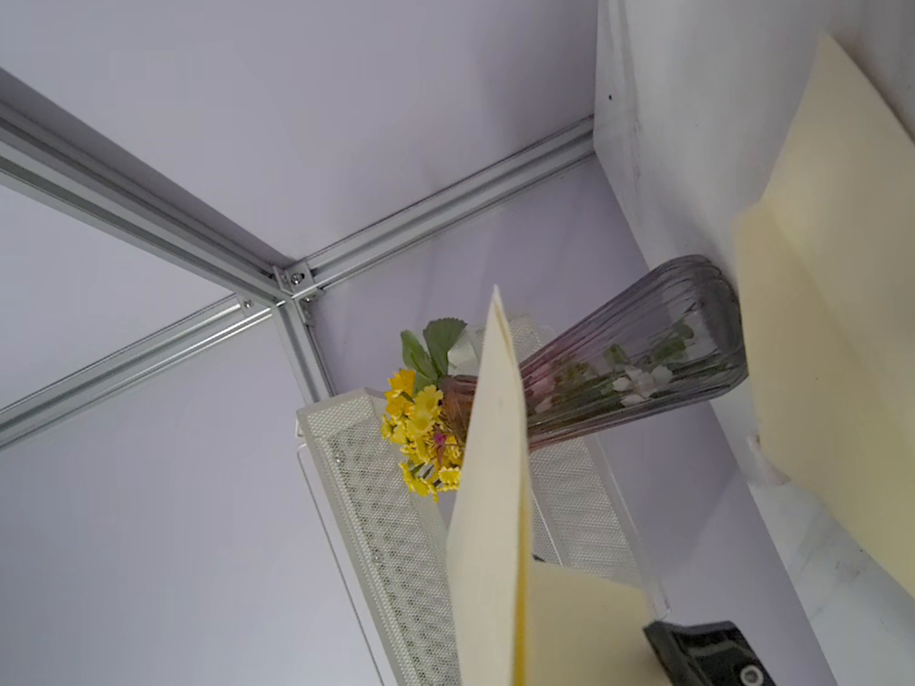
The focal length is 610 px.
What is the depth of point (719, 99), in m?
0.33
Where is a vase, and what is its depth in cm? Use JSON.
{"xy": [648, 356], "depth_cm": 44.1}
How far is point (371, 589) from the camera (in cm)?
54.3
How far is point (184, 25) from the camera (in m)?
0.36
